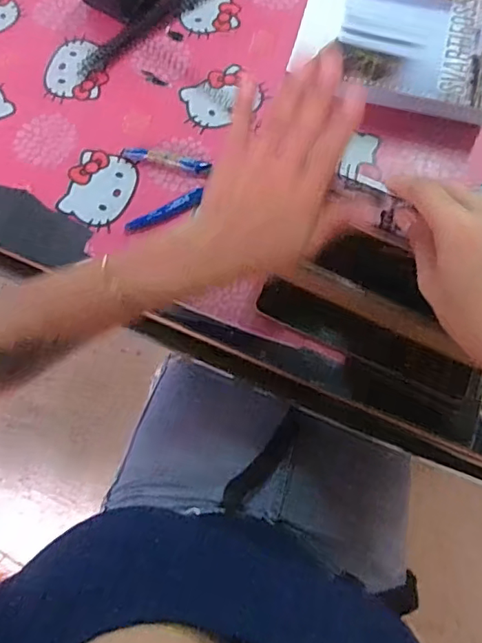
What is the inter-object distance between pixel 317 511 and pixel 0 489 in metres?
1.028

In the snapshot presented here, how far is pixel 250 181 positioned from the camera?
344 millimetres

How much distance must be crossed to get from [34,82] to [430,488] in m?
0.974

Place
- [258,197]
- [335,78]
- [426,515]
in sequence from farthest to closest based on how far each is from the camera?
[426,515] → [258,197] → [335,78]

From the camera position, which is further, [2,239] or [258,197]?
[2,239]

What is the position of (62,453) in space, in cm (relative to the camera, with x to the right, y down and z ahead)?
(-43.9, 30.6, 142.5)

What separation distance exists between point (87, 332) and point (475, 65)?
43.0cm

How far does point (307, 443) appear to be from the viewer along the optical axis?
0.632 m

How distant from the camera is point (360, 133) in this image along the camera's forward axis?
0.513m

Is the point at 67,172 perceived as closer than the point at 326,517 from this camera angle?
Yes

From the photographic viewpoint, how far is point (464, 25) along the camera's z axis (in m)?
0.474

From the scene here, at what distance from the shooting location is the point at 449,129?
51.1cm

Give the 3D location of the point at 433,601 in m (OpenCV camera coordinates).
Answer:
(0.345, 0.478, 1.039)

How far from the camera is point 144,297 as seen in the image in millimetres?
392

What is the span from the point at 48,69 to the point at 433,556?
103.4cm

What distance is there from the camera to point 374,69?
47.1 centimetres

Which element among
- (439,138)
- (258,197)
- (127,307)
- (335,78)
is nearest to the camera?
(335,78)

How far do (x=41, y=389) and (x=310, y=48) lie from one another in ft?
3.752

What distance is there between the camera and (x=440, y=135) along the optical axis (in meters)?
0.511

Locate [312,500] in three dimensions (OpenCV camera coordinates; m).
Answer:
(0.080, 0.186, 0.622)

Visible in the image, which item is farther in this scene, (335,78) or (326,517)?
(326,517)

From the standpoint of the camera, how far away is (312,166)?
1.080 feet
